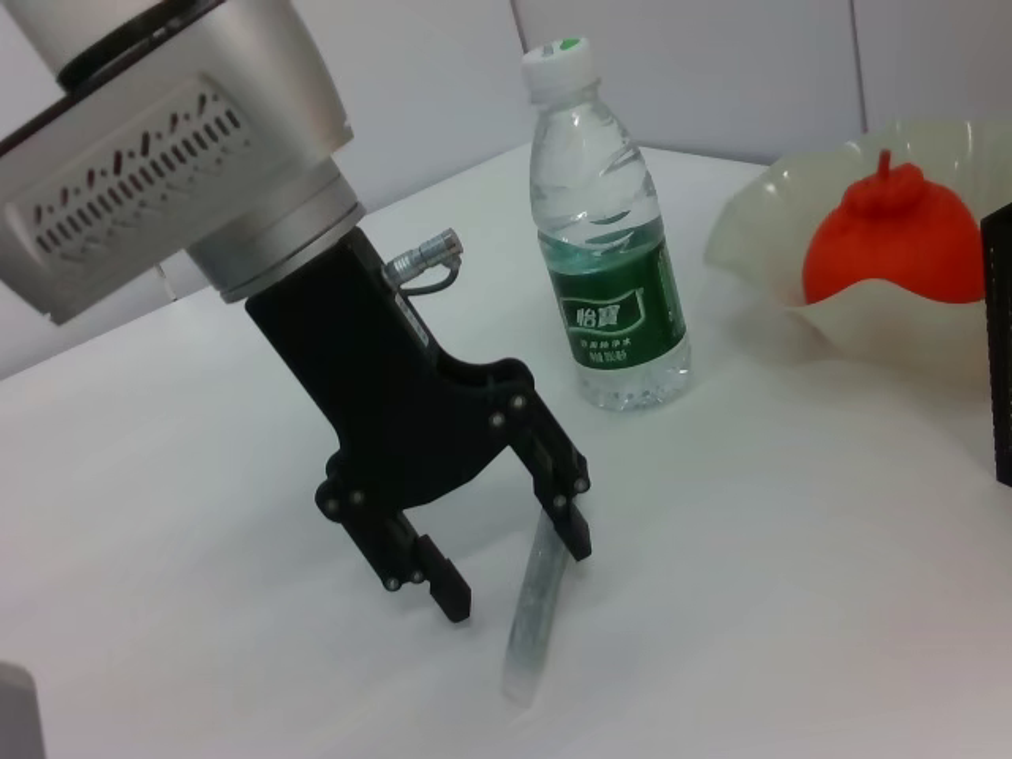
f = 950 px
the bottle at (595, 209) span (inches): 7.0
